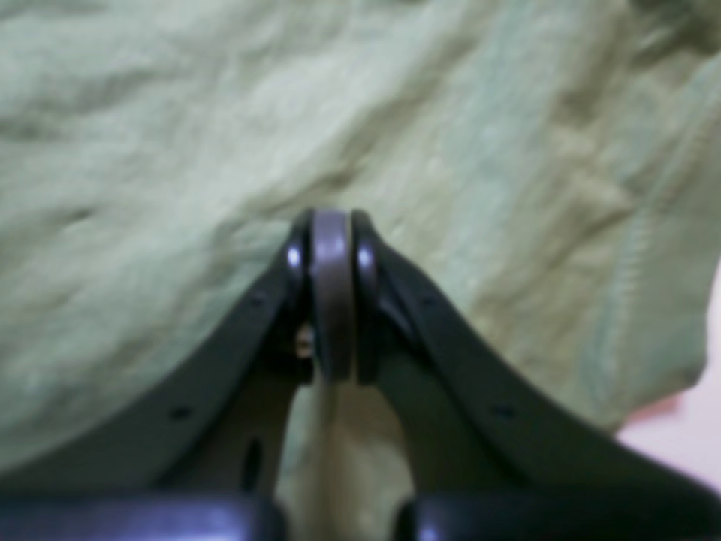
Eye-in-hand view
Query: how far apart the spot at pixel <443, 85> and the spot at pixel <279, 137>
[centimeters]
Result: 5.6 cm
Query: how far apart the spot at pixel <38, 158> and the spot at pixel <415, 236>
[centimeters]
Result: 11.7 cm
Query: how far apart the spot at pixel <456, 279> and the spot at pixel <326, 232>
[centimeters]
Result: 5.4 cm
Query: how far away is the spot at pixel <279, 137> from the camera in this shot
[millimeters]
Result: 130 mm
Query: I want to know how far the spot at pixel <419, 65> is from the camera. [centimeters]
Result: 13.2 cm
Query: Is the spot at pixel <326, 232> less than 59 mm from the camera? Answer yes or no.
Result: no
